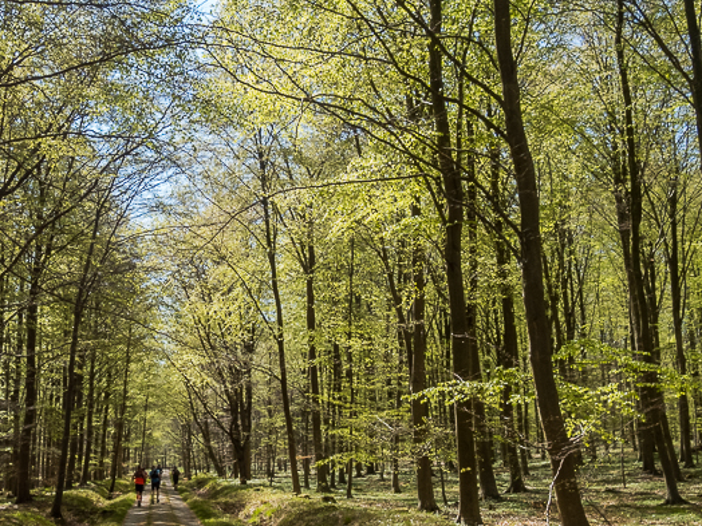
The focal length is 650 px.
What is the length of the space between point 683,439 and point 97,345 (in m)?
23.9

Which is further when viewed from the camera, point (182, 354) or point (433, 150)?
point (182, 354)

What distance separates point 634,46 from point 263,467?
6495 centimetres

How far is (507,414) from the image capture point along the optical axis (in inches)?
760

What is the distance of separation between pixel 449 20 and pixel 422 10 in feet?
1.97

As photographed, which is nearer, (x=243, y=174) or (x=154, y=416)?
(x=243, y=174)

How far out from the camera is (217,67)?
35.2ft

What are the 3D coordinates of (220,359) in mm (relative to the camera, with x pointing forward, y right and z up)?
(30855, -6429, -4727)

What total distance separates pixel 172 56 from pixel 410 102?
22.7 feet

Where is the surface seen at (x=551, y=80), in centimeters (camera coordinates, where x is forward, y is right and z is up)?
(1925, 539, 493)

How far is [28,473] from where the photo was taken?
984 inches

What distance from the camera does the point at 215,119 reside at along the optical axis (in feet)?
46.2

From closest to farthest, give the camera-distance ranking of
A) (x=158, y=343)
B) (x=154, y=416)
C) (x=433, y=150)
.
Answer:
1. (x=433, y=150)
2. (x=158, y=343)
3. (x=154, y=416)

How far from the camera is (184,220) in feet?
90.3

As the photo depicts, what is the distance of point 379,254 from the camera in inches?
750

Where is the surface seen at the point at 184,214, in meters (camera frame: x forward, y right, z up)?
(21.67, -5.69, 1.60)

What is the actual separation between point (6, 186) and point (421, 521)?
12608 mm

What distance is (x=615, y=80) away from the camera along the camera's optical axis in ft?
71.6

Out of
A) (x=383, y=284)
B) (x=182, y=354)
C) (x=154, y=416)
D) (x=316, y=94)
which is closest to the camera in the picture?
(x=316, y=94)

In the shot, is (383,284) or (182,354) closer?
(383,284)

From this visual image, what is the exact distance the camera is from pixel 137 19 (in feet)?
30.2

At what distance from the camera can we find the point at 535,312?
10433 millimetres

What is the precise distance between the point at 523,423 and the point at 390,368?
9561 millimetres
